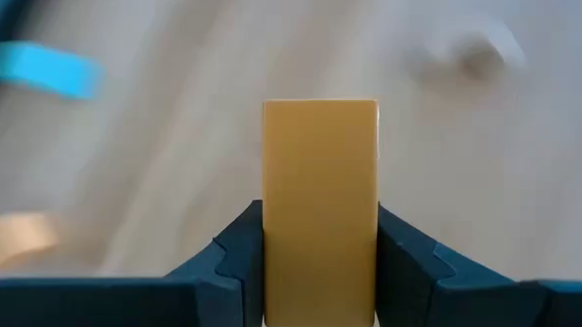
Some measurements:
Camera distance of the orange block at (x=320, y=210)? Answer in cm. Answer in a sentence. The image puts the orange block at (x=320, y=210) at a depth of 8.5 cm.
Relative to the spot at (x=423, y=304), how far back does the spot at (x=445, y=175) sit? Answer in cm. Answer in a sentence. Relative to the spot at (x=423, y=304), the spot at (x=445, y=175) is further back by 17.4 cm.
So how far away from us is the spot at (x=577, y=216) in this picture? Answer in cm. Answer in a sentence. From the lens, the spot at (x=577, y=216) is about 23.0 cm away.
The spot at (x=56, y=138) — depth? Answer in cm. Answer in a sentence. The camera sees the spot at (x=56, y=138) at a depth of 25.2 cm.
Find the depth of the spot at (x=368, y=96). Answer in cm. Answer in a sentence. From where the picture was taken, the spot at (x=368, y=96) is about 24.8 cm away.
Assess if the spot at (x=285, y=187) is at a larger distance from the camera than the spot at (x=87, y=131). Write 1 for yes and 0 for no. 0
